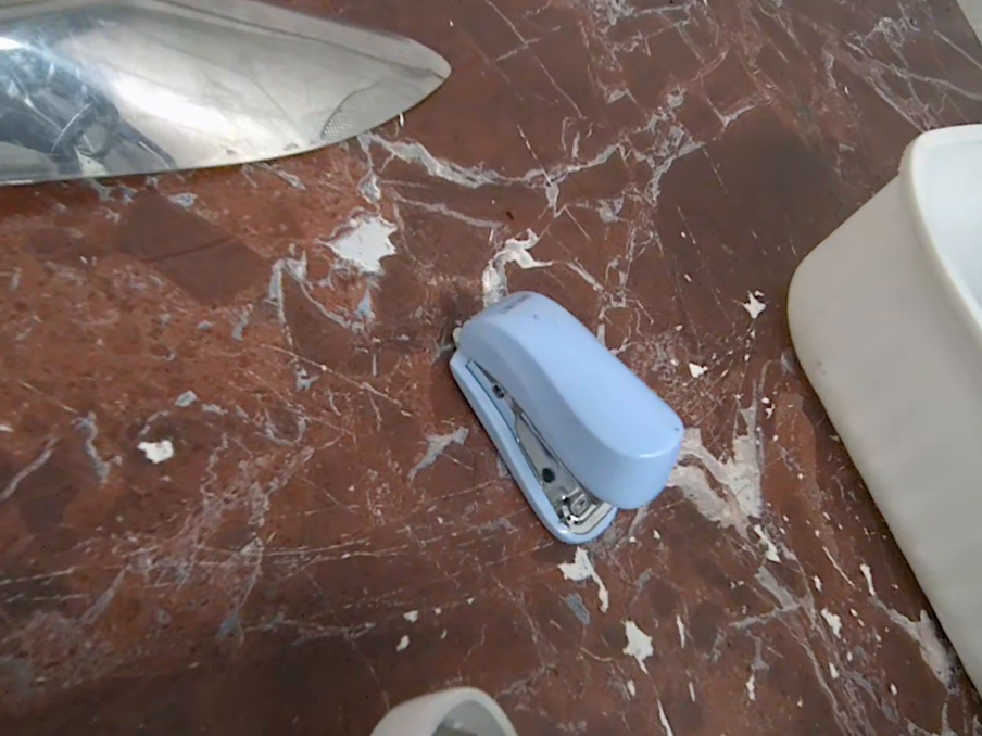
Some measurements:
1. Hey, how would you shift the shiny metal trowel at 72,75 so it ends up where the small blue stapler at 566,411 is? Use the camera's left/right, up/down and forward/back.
right by 10.7cm, down by 6.7cm and forward by 1.6cm
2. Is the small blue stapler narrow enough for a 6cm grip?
yes
